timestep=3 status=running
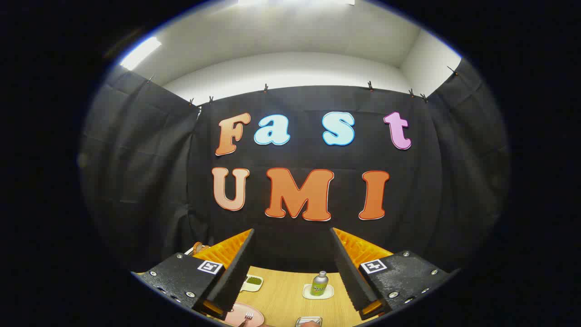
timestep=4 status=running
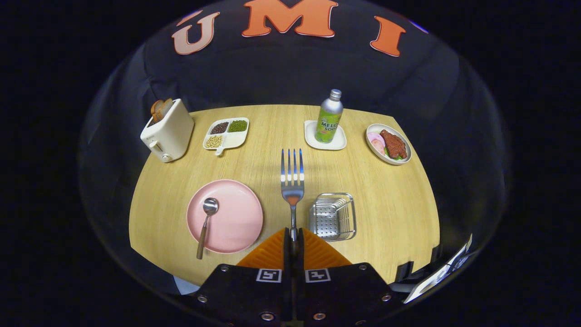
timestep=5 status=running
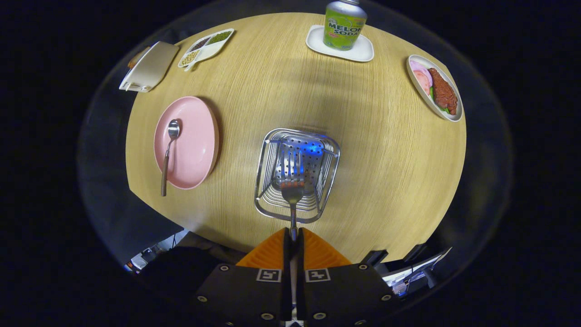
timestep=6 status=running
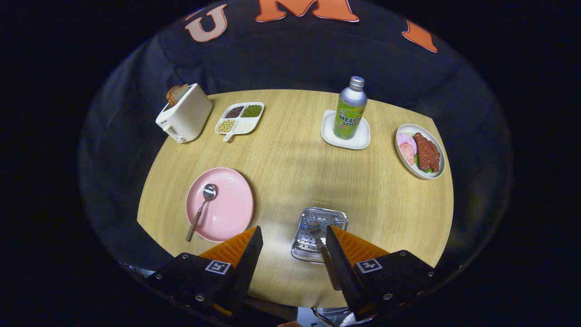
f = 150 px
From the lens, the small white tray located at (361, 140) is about 0.363 meters away.
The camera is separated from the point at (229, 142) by 0.421 meters.
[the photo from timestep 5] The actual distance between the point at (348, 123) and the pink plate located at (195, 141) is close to 0.291 meters.
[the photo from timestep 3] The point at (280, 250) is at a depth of 0.744 meters.
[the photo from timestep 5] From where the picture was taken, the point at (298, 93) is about 0.216 meters away.
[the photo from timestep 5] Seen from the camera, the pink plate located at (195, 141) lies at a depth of 0.249 meters.
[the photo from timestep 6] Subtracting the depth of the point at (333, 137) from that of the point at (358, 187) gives -0.063 meters.
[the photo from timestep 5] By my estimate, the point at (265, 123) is 0.235 meters from the camera.
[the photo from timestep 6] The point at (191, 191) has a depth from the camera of 0.335 meters.
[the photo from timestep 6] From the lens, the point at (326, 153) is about 0.364 meters away.
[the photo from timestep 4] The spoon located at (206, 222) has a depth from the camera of 0.294 meters.
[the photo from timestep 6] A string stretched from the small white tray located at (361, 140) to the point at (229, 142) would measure 0.381 meters.
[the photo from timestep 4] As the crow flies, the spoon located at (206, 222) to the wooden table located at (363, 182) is 0.432 meters.
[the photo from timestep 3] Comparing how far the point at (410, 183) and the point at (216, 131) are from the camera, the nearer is the point at (410, 183).
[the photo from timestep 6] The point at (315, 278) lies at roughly 0.242 meters from the camera.
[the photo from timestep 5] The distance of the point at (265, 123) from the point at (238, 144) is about 0.065 meters.
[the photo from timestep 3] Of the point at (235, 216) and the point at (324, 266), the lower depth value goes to the point at (324, 266).
